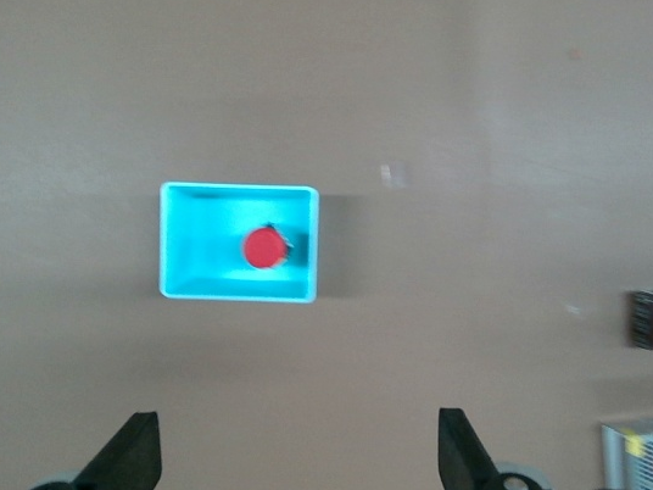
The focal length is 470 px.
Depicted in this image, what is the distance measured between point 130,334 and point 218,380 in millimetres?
109

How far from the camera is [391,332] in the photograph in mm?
519

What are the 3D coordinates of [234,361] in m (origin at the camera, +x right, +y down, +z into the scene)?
(-0.101, 0.128, 0.521)

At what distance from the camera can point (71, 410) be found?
525mm

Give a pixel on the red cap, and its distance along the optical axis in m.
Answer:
(263,248), 0.436 m

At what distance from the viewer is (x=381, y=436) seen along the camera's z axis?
1.724 feet

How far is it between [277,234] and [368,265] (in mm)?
124

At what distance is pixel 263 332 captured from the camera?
0.520 m

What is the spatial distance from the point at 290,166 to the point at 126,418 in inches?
13.15

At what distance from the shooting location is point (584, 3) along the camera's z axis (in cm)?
49.6

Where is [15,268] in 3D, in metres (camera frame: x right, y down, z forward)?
(-0.341, 0.026, 0.516)

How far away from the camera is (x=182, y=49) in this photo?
501 mm

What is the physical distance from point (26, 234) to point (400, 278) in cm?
41.0

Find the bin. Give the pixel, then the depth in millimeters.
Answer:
(182, 276), 482 millimeters

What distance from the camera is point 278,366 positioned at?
0.522m

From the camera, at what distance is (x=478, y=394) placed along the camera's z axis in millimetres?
522
